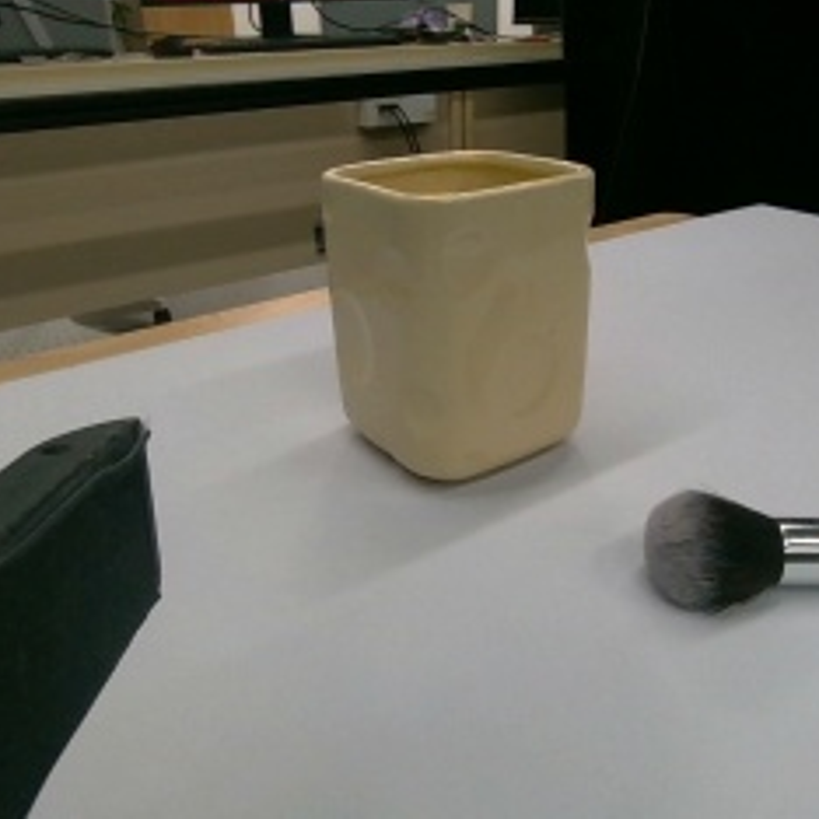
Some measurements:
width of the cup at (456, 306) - 9.6 centimetres
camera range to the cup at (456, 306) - 25.2 centimetres
